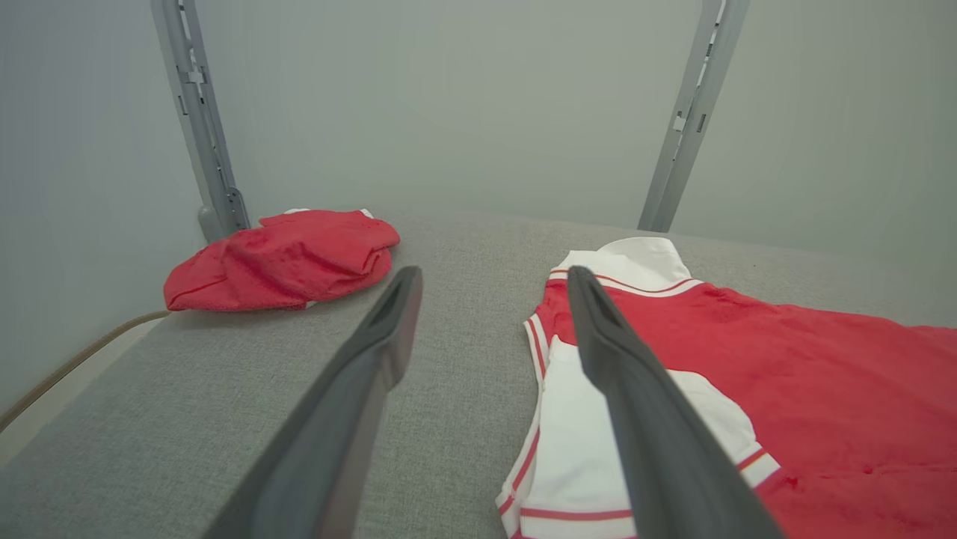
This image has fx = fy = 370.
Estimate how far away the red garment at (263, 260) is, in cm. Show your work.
Actual span ≈ 18.5 cm
Endpoints: (181, 264), (390, 256)
Apparent span = √((390 − 181)² + (264 − 256)²) = 209 px
Depth = focal length × actual span ÷ apparent span = 370 × 18.5 ÷ 209 = 32.8 cm
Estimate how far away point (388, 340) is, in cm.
7.9
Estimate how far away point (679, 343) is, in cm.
29.8
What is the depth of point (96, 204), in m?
0.526
